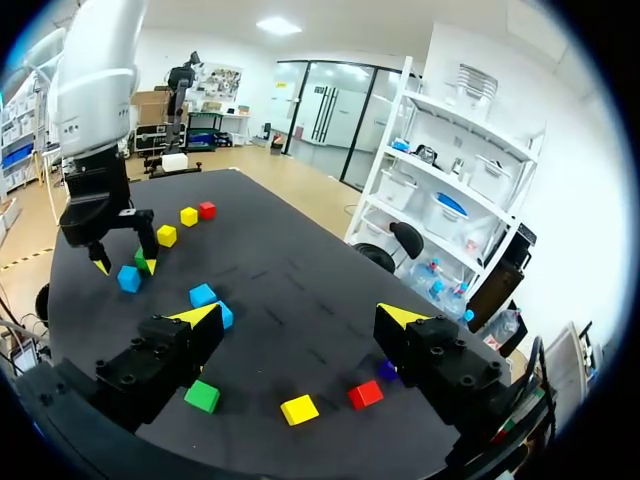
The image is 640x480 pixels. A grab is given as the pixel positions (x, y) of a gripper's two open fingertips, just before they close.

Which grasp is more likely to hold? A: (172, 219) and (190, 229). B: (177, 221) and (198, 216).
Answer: B

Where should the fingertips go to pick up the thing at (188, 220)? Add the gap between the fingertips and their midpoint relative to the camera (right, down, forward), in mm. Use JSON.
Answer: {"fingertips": [[176, 220], [201, 219]], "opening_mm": 61, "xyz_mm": [-270, -30, 436]}

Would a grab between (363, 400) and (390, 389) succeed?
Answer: No

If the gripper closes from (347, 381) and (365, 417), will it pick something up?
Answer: Yes

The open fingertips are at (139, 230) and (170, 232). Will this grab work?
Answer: No

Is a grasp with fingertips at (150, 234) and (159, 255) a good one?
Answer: No

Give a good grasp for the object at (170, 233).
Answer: [[152, 236], [186, 237]]

